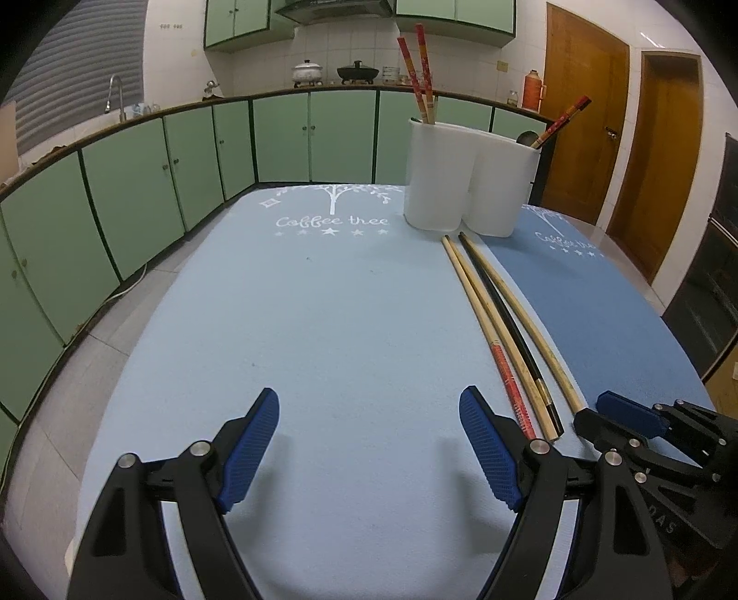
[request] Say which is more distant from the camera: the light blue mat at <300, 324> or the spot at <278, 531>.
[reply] light blue mat at <300, 324>
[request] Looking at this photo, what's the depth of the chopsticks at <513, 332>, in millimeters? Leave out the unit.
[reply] 190
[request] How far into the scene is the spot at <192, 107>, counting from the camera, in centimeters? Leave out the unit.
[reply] 100.7
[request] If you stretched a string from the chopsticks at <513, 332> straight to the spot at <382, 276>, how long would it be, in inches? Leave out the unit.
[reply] 4.5
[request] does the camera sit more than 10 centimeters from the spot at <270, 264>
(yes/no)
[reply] Yes
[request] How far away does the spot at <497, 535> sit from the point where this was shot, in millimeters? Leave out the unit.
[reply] 92
